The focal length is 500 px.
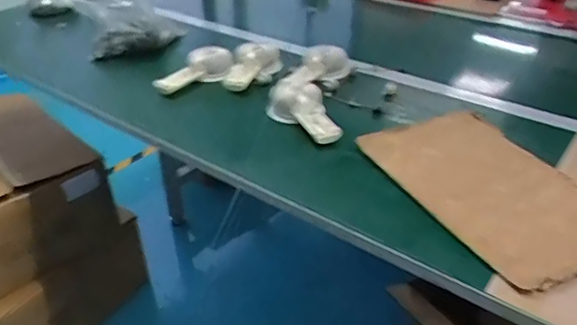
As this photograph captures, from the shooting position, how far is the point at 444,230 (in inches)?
23.21

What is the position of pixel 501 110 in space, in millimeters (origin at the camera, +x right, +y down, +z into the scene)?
(363, -88, 852)

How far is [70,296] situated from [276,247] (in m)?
0.568

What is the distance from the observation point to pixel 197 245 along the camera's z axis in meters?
1.887

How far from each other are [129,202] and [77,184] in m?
0.610

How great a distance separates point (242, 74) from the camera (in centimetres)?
96.6

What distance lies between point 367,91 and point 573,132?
35.0 cm

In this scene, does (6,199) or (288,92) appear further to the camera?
(6,199)

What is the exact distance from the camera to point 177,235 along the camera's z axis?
185.8 cm

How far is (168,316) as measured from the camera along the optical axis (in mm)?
1464

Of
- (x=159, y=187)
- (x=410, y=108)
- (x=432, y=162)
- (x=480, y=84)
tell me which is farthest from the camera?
(x=480, y=84)

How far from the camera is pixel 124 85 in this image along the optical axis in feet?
3.242

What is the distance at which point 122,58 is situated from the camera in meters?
1.049

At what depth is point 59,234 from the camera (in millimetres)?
1252

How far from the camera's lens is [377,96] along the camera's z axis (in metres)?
0.917

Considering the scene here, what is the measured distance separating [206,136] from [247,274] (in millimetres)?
551

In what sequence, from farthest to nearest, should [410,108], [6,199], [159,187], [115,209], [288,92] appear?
[159,187] > [115,209] > [6,199] > [410,108] > [288,92]

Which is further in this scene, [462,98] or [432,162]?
[462,98]

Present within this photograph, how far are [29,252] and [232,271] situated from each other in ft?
1.639

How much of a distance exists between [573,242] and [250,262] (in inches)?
33.91

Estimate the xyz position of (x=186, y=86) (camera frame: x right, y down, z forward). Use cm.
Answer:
(-18.9, -14.2, 93.0)

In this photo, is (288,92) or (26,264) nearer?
(288,92)

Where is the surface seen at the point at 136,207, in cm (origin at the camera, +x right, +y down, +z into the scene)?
(-55.8, 16.3, 183.6)
